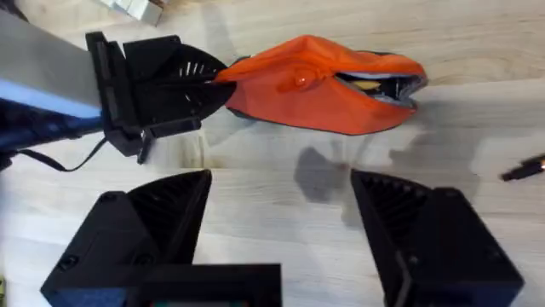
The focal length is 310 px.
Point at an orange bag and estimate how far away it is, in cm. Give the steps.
Position in the image: (317, 85)
Opposite edges: (231, 66), (414, 103)
Apparent size = √((414 - 231)² + (103 - 66)²) = 187 px
True size ≈ 18.7 cm
Depth = focal length · true size / apparent size = 310 · 18.7 / 187 = 31.0 cm
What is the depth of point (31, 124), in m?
0.26
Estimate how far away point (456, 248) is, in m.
0.11
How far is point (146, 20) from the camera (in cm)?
45.1
